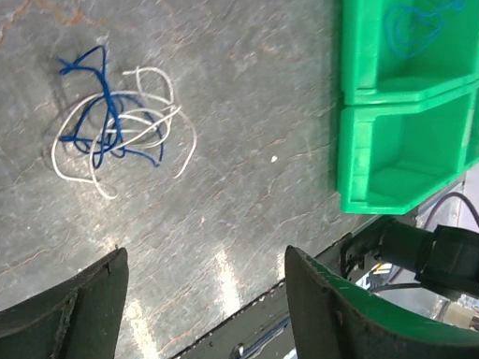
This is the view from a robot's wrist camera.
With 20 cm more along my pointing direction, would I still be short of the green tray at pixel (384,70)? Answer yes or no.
yes
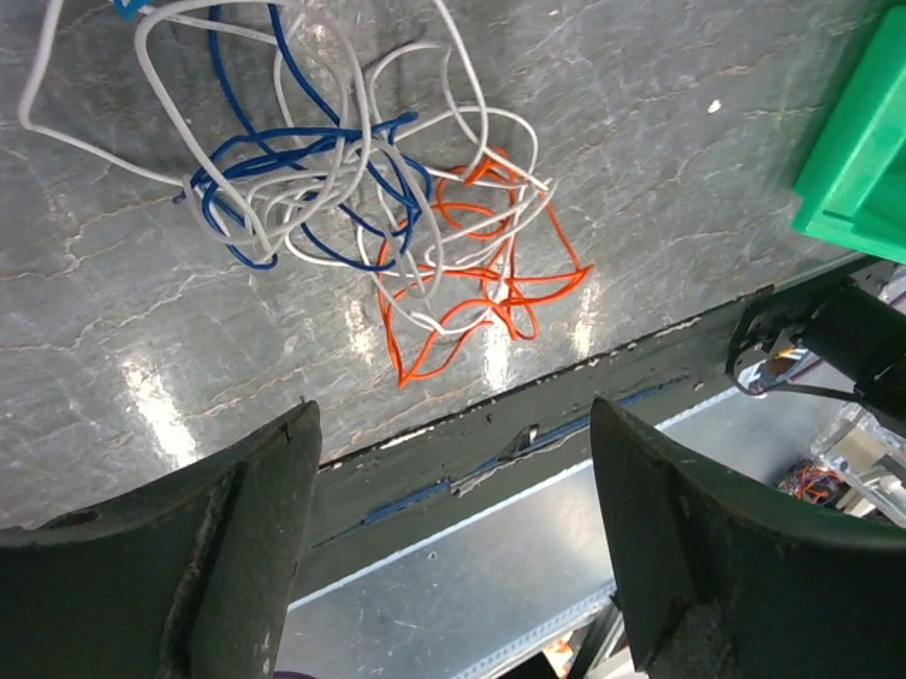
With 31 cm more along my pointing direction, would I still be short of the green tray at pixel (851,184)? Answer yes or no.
no
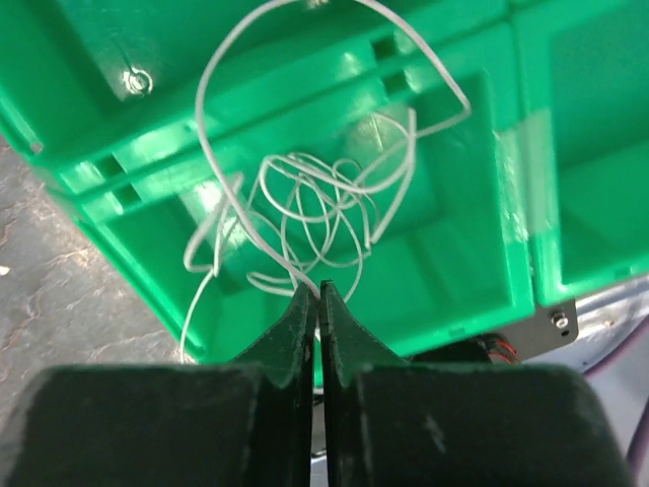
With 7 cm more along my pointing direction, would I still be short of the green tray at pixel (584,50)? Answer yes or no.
yes
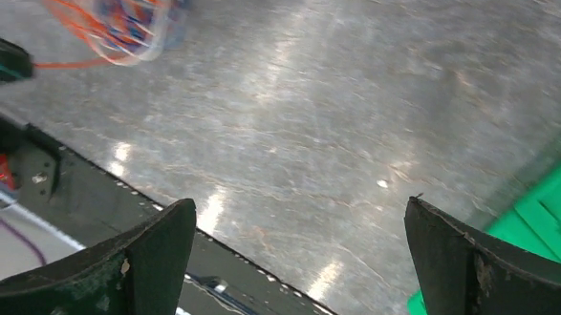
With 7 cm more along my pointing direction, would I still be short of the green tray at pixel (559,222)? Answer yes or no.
no
